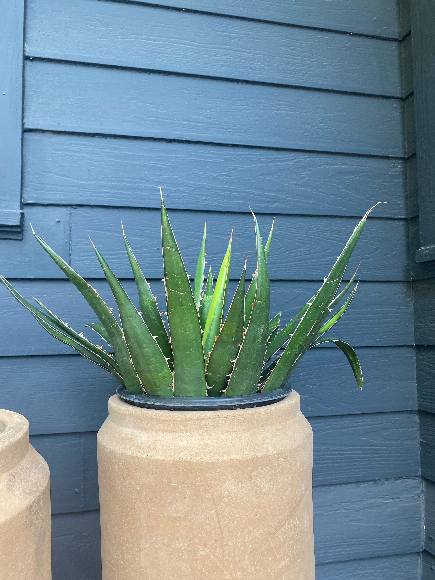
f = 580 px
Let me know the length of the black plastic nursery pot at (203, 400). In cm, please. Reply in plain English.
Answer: I'd say 32.0 cm.
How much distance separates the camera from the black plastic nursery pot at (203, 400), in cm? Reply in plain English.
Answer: Close to 108.9 cm.
